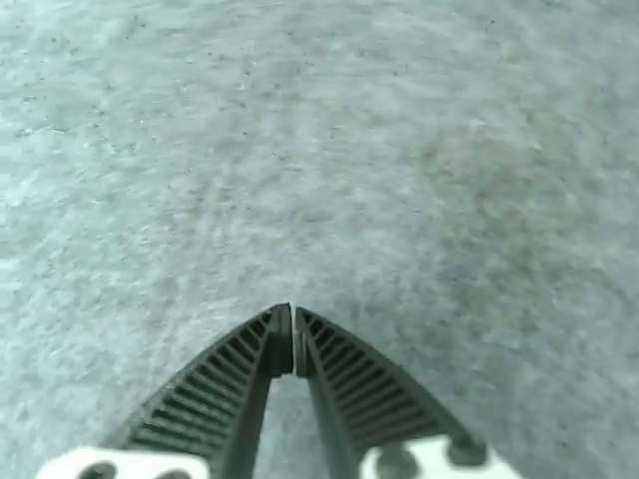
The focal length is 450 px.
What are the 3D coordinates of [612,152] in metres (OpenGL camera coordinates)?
(0.118, 0.035, -0.181)

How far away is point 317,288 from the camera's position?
0.16 meters

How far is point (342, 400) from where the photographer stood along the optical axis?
0.09 m

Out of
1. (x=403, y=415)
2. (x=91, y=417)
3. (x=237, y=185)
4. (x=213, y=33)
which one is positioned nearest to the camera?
(x=403, y=415)

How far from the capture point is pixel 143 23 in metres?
0.20

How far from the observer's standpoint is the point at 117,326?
156 millimetres

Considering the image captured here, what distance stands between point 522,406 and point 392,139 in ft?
0.35

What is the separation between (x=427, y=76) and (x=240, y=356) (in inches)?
5.63

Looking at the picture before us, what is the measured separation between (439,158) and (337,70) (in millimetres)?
57

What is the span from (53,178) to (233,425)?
13.6 cm

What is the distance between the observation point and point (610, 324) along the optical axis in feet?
0.52

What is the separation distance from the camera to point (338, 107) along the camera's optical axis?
184 millimetres

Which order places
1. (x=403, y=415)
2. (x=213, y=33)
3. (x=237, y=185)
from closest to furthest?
(x=403, y=415), (x=237, y=185), (x=213, y=33)

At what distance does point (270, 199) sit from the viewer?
0.17m

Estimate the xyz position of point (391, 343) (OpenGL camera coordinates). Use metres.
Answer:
(0.026, -0.036, -0.157)

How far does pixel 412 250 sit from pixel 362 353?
0.07m

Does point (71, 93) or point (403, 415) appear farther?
point (71, 93)

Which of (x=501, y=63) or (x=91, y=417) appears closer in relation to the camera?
(x=91, y=417)

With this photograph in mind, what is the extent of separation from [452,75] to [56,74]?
0.17 m

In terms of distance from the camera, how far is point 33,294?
0.16m

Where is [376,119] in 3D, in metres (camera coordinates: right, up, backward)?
(0.024, 0.049, -0.183)

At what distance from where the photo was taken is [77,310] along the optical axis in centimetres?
15.8
